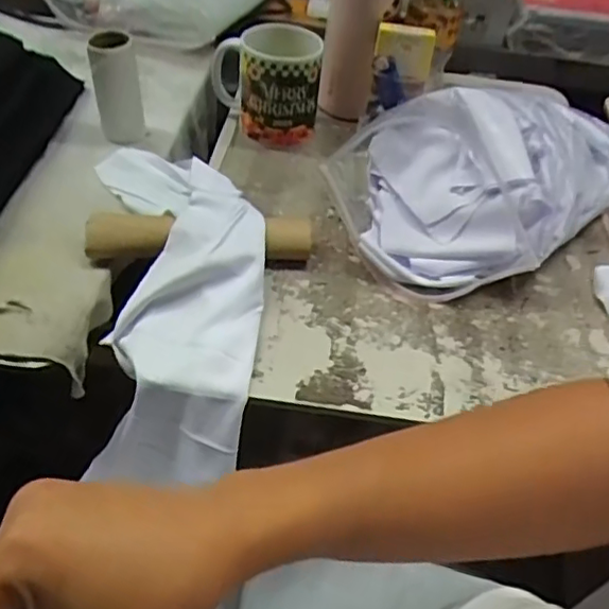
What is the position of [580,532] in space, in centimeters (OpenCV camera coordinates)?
(14.4, 11.9, 33.7)

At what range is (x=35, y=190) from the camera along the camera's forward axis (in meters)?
0.594

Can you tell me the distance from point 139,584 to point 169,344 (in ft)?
0.822

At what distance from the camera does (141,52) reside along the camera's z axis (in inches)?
32.10

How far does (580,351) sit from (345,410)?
0.669ft

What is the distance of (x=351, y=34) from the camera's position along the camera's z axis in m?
0.638

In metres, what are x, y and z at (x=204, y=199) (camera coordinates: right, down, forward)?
(-0.084, -0.087, 0.540)

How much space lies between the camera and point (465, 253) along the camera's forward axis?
1.759 feet

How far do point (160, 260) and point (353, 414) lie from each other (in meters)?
0.194

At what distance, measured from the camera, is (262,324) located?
1.654 ft

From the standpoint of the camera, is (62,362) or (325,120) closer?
(62,362)

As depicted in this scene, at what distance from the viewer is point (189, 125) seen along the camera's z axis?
0.709m

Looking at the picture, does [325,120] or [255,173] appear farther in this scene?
[325,120]

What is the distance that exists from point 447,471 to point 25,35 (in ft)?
2.537

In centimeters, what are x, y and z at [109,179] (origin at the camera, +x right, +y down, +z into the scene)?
(-18.5, -11.8, 61.3)

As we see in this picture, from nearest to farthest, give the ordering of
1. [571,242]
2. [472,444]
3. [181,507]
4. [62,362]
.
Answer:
[181,507], [472,444], [62,362], [571,242]

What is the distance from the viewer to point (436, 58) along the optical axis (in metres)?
0.694

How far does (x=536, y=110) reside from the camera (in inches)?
23.21

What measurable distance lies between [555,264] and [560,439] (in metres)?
0.305

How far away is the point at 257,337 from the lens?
484mm

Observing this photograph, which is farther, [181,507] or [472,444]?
[472,444]

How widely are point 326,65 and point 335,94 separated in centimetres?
3.4

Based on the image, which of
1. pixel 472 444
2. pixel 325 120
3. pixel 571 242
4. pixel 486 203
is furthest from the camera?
pixel 325 120
